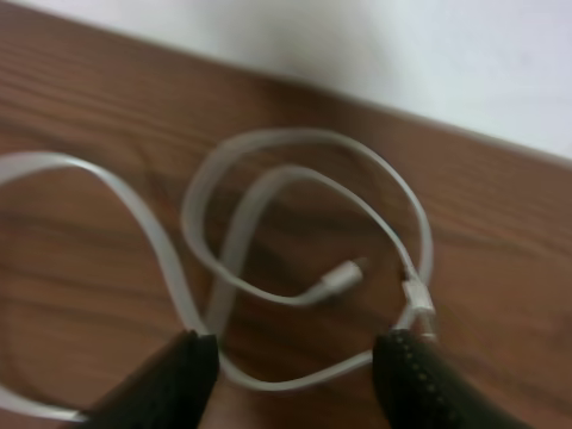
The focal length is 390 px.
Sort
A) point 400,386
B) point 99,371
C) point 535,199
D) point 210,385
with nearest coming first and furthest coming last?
1. point 400,386
2. point 210,385
3. point 99,371
4. point 535,199

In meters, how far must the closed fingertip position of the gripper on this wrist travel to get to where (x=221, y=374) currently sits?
0.100

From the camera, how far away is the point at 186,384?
7.2cm

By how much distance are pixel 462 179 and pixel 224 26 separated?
0.529 feet

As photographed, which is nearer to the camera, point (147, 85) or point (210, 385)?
point (210, 385)

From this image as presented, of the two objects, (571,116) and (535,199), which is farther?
(535,199)

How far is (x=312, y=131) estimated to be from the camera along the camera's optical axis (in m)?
0.227

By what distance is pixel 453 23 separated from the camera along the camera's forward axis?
18.1 centimetres

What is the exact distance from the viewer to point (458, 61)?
0.632 feet

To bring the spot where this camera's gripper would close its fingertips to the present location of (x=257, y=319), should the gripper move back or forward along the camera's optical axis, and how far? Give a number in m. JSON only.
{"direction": "forward", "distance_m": 0.095}

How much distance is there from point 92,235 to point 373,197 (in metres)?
0.150

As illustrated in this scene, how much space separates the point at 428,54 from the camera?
0.194 m

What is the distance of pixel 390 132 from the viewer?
0.755 feet

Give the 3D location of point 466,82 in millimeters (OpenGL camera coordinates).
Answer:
(95, 69, -200)

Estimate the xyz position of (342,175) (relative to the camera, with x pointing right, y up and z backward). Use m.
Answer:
(0.032, 0.022, -0.219)

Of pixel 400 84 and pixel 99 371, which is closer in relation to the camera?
pixel 99 371

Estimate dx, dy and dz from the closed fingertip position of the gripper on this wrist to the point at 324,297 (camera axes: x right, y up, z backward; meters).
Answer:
(0.018, -0.008, -0.101)

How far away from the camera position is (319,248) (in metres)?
0.204

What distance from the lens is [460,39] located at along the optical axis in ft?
0.609

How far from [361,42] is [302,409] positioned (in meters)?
0.184

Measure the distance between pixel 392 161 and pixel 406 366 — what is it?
16.8 cm

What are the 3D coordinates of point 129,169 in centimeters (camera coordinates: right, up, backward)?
(-8.5, 2.4, -21.1)

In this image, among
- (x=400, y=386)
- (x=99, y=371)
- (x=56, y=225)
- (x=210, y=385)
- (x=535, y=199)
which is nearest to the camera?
(x=400, y=386)

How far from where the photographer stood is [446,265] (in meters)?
0.206

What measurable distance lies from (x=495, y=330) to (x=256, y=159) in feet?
0.512

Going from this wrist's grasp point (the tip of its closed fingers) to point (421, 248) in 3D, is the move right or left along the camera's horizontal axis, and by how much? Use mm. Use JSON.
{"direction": "right", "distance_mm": 72}

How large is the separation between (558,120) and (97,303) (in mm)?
256
